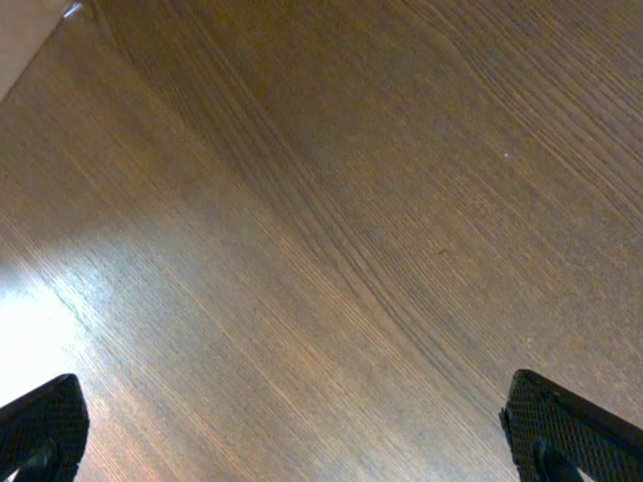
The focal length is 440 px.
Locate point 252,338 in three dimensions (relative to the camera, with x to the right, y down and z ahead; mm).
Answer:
(-57, 80, 355)

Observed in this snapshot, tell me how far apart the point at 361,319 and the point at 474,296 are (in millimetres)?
85

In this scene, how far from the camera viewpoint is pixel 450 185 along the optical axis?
0.320m

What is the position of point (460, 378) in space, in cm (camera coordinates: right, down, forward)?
(10.3, 10.2, 32.9)

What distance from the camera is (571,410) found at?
7.6 cm

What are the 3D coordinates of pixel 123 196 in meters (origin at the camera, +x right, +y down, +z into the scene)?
(-0.170, -0.039, 0.365)

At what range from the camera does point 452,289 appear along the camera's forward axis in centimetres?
32.5

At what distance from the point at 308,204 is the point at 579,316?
209 mm

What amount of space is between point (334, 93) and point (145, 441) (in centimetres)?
33.9

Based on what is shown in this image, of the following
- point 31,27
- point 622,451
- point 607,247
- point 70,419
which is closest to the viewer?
point 622,451

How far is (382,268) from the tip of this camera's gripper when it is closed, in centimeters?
24.4

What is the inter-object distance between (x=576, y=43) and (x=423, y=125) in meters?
0.111

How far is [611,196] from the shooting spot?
0.995 feet

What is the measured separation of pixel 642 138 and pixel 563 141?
4.8cm

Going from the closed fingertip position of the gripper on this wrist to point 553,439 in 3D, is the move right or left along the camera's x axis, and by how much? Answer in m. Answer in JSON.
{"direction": "right", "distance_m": 0.048}

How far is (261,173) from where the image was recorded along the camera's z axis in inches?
13.53

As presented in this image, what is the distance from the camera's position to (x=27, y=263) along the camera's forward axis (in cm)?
38.7

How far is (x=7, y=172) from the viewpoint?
1.259 feet

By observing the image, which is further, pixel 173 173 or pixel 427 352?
pixel 173 173

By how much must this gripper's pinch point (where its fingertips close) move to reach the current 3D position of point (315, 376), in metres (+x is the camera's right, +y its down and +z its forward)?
(0.001, 0.075, 0.253)

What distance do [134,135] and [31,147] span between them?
10.6 cm

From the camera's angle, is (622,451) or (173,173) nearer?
(622,451)

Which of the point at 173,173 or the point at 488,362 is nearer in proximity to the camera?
the point at 488,362

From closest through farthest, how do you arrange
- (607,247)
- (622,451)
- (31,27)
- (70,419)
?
(622,451), (70,419), (607,247), (31,27)

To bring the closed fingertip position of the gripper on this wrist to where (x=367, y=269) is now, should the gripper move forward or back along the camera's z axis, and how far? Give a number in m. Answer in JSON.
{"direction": "forward", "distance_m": 0.240}

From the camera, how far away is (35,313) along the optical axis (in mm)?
389

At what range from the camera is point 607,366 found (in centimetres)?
31.1
